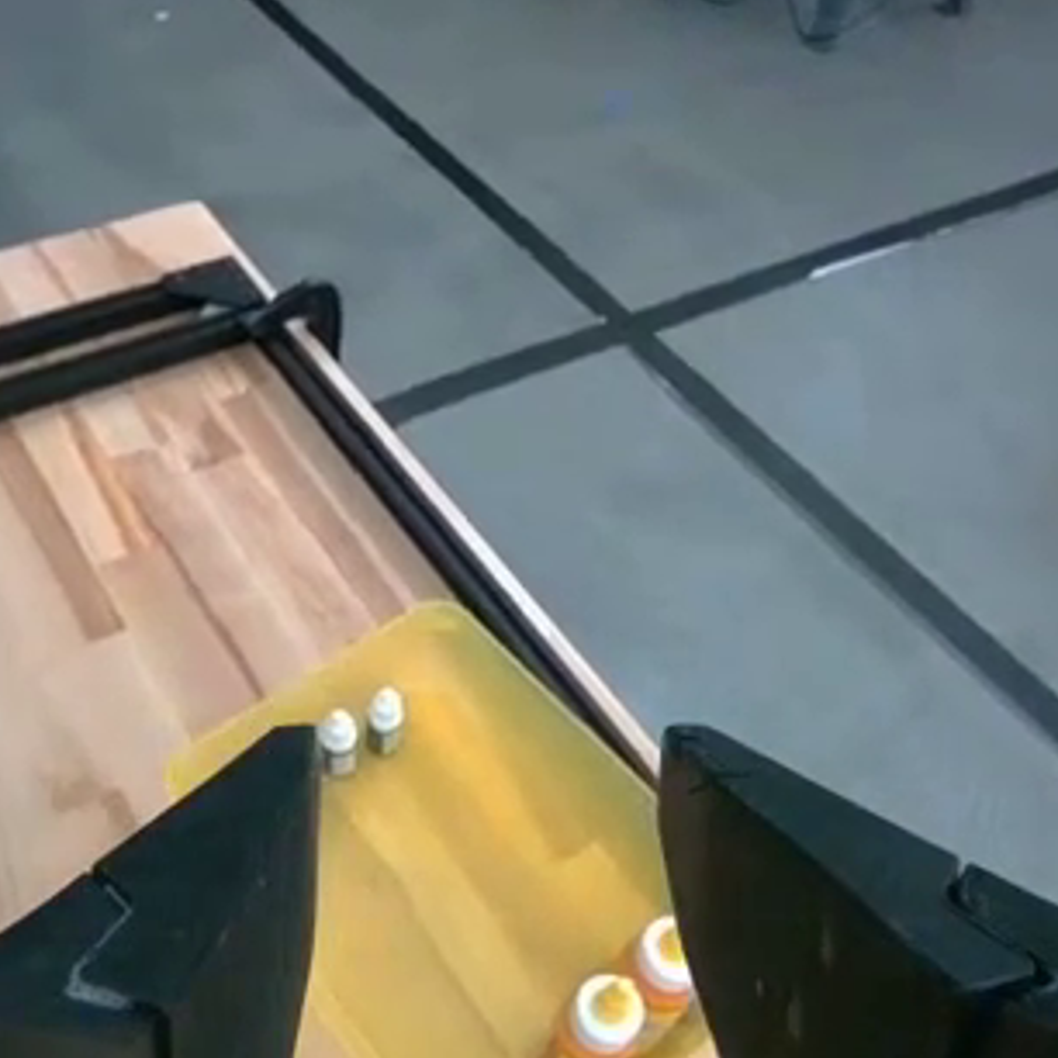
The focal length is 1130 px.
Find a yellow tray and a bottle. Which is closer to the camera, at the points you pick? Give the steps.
Yellow tray: at (492, 873), depth ≈ 58.2 cm
Bottle: at (662, 994), depth ≈ 45.8 cm
Comparison: 45.8 < 58.2
Closer to the camera: bottle
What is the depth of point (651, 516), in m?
1.969
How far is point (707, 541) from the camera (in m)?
1.941
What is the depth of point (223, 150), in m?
2.631
